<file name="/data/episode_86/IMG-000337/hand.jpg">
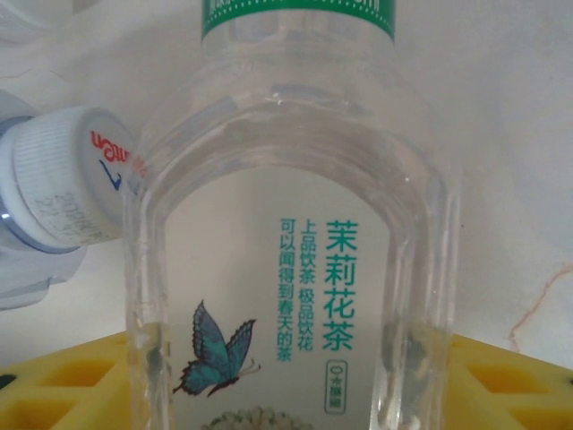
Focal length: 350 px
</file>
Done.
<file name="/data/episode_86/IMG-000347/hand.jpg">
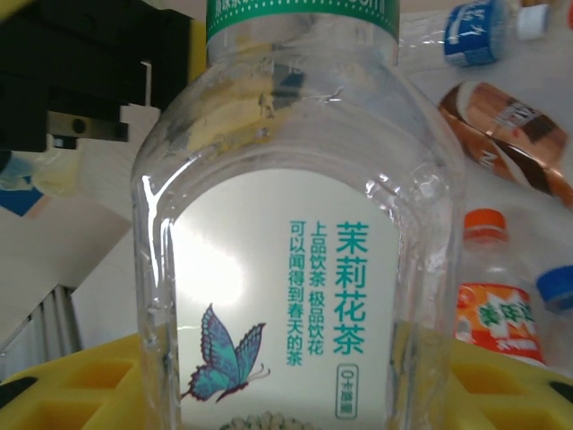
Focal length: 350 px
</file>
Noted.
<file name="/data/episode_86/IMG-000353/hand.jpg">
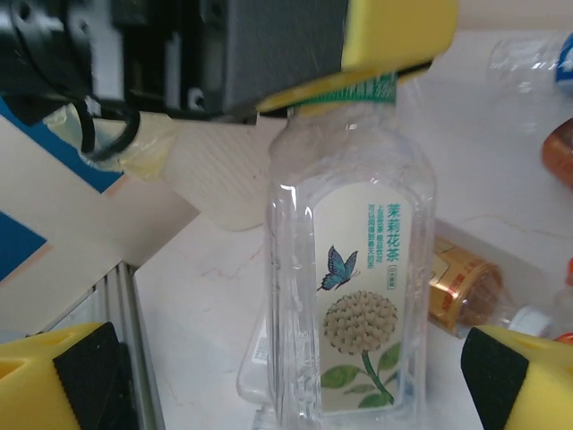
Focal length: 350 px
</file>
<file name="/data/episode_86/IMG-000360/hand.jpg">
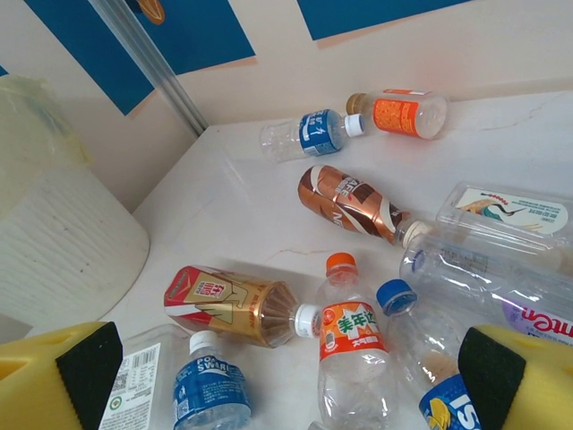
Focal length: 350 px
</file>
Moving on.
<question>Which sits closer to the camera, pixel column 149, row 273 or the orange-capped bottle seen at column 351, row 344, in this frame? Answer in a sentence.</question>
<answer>In the depth comparison of pixel column 149, row 273 and the orange-capped bottle seen at column 351, row 344, the closer one is the orange-capped bottle seen at column 351, row 344.</answer>
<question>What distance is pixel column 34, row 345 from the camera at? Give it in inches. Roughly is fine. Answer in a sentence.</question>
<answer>The scene depth at pixel column 34, row 345 is 3 in.</answer>
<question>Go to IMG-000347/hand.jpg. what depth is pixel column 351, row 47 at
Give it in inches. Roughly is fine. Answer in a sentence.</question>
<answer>Relative to the camera, pixel column 351, row 47 sits at a depth of 3 in.</answer>
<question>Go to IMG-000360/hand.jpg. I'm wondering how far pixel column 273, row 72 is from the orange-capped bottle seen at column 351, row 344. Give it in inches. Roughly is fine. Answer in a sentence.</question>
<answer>The direct distance between the orange-capped bottle seen at column 351, row 344 and pixel column 273, row 72 works out to 20 in.</answer>
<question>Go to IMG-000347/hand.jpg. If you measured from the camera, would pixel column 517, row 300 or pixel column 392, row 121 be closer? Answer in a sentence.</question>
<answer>Of pixel column 517, row 300 and pixel column 392, row 121, nearest the camera position is pixel column 392, row 121.</answer>
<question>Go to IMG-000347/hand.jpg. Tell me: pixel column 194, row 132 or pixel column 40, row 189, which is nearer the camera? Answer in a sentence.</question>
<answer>Measured from the camera, the closer of pixel column 194, row 132 and pixel column 40, row 189 is pixel column 194, row 132.</answer>
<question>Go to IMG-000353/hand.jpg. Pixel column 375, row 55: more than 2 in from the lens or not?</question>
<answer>yep</answer>
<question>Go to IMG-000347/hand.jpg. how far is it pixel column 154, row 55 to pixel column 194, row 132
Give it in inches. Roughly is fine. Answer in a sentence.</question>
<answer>The estimated distance from pixel column 194, row 132 to pixel column 154, row 55 is 5 in.</answer>
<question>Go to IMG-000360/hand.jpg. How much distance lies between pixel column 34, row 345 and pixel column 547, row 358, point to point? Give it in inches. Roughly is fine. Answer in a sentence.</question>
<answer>The real-world distance between pixel column 34, row 345 and pixel column 547, row 358 is approximately 4 in.</answer>
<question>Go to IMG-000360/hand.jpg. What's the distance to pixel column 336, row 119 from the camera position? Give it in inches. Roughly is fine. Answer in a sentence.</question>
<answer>The distance between the lens and pixel column 336, row 119 is 20 in.</answer>
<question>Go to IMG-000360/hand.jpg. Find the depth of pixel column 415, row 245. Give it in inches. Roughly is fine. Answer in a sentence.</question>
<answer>The depth of pixel column 415, row 245 is 13 in.</answer>
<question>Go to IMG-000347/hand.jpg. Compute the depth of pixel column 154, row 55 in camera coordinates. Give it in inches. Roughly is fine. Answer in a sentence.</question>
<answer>From the lens, pixel column 154, row 55 is about 6 in away.</answer>
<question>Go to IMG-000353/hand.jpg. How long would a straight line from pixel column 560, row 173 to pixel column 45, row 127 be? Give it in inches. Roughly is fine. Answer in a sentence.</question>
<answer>A string stretched from pixel column 560, row 173 to pixel column 45, row 127 would measure 26 in.</answer>
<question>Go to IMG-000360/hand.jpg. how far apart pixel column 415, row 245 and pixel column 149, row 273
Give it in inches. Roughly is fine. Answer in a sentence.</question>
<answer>The 3D distance between pixel column 415, row 245 and pixel column 149, row 273 comes to 16 in.</answer>
